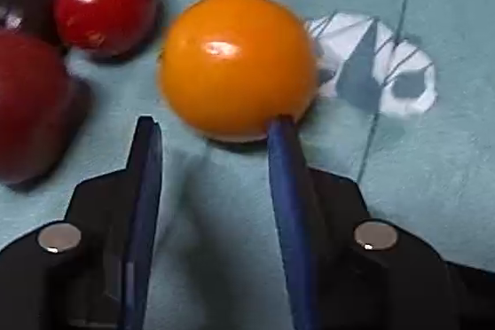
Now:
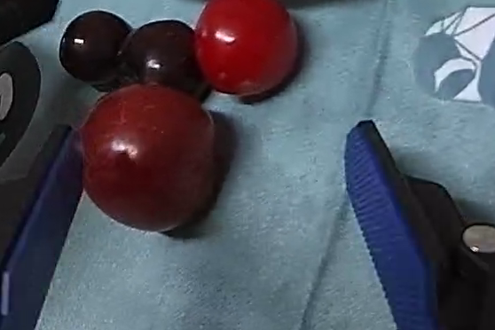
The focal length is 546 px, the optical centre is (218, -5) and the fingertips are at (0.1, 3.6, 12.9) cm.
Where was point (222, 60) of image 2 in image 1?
[79, 19]
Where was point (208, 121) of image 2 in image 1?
[65, 79]
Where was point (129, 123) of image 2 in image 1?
out of view
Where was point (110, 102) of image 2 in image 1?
out of view
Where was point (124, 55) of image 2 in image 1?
out of view
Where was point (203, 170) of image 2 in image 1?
[54, 128]
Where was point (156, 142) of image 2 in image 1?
[11, 92]
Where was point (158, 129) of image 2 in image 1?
[14, 80]
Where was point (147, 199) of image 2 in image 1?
out of view
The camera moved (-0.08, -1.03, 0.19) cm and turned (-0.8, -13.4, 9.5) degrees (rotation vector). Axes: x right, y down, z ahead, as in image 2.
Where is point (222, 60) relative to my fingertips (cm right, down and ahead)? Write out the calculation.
Match in image 1: (79, 19)
Lens distortion: small
Corrected for the turn = (79, 19) rotated by (0.8, 13.4, -9.5) degrees = (214, 22)
Parallax in y = 22 - 60 = -38 px
Pixels from centre = 22 - (-5) = 27 px
Depth = (focal length · move down - pixels from centre · move ahead) / parallax = (546 · (-1.03) - 27 · 0.19) / (-38) = (-562.38 - 5.13) / (-38) = -567.51 / (-38) = 14.9 cm
Right of the camera = (x - centre x) · depth / focal length = (222 - 218) · 14.9 / 546 = 0.1 cm
Down from the camera = (y - centre y) · depth / focal length = (60 - (-5)) · 14.9 / 546 = 1.8 cm
From the fingertips = (right, down, depth) - fingertips = (0.1, 1.8, 14.9) - (0.1, 3.6, 12.9) = (0.0, -1.8, 2.0) cm
Between the fingers? no
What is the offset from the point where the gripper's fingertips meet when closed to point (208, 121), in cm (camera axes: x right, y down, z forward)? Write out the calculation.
Match in image 1: (65, 79)
Lens distortion: small
Corrected for the turn = (65, 79) rotated by (0.8, 13.4, -9.5) degrees = (211, 81)
Parallax in y = 81 - 121 = -40 px
Pixels from centre = 81 - (-5) = 86 px
Depth = (focal length · move down - pixels from centre · move ahead) / parallax = (546 · (-1.03) - 86 · 0.19) / (-40) = (-562.38 - 16.34) / (-40) = -578.72 / (-40) = 14.5 cm
Right of the camera = (x - centre x) · depth / focal length = (208 - 218) · 14.5 / 546 = -0.3 cm
Down from the camera = (y - centre y) · depth / focal length = (121 - (-5)) · 14.5 / 546 = 3.3 cm
From the fingertips = (right, down, depth) - fingertips = (-0.3, 3.3, 14.5) - (0.1, 3.6, 12.9) = (-0.4, -0.3, 1.6) cm
Between the fingers? maybe
